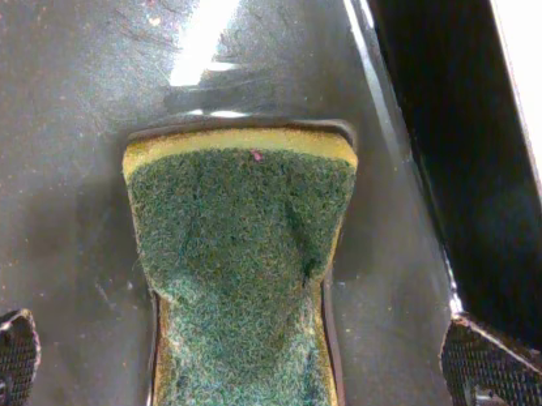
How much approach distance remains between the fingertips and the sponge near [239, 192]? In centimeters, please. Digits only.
1.5
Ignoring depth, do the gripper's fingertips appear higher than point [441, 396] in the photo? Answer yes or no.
Yes
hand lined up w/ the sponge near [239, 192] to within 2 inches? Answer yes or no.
Yes
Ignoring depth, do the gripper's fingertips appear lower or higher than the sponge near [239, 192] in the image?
Lower
